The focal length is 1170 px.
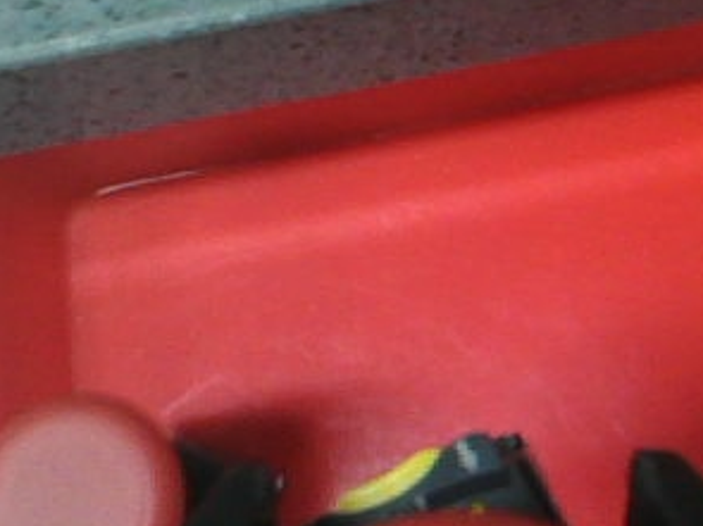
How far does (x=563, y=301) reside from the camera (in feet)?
0.900

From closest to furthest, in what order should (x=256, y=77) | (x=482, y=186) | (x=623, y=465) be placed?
1. (x=256, y=77)
2. (x=623, y=465)
3. (x=482, y=186)

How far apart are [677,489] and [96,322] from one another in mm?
211

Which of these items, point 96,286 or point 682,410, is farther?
point 96,286

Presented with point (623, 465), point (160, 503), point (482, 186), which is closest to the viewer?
point (160, 503)

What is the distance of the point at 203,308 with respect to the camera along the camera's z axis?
0.288 m

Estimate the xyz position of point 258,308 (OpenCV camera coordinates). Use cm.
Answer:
(-2.2, 1.1, 28.5)

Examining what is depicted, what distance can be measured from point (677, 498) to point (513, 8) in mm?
133

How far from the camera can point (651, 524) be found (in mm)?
99

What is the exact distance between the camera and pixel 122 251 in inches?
11.67

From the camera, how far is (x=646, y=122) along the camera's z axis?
281 millimetres

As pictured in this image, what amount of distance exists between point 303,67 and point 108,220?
3.64 inches

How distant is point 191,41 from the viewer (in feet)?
0.696

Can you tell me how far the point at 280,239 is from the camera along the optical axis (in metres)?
0.288

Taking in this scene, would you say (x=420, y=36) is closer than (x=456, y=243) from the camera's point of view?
Yes

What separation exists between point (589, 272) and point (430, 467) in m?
0.119

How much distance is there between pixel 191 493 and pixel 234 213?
0.298 ft

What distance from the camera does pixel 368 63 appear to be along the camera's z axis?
9.01 inches

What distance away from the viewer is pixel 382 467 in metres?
0.270

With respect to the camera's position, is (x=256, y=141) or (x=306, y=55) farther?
(x=256, y=141)

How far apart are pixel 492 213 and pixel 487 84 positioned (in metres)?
0.034

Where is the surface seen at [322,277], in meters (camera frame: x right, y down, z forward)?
(-0.007, 0.003, 0.284)

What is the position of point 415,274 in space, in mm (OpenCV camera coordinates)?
(15, 3, 281)
